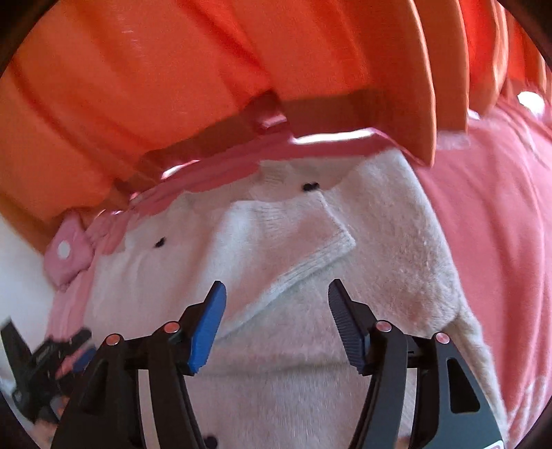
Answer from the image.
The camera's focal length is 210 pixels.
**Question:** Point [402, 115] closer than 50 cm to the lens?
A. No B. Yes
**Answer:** B.

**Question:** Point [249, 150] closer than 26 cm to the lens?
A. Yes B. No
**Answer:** B.

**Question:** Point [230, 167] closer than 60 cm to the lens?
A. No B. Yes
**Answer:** B.

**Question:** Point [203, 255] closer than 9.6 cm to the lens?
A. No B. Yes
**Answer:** A.

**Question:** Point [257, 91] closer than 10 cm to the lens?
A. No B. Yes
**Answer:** A.

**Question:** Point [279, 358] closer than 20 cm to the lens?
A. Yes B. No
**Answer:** A.

